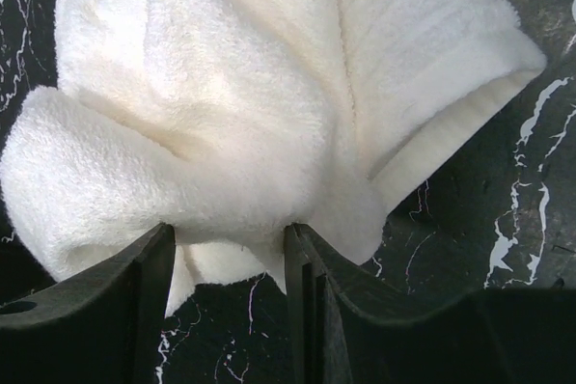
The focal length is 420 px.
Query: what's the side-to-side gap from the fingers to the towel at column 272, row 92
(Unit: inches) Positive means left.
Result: -0.7
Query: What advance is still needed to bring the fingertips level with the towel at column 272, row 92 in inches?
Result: 1.6
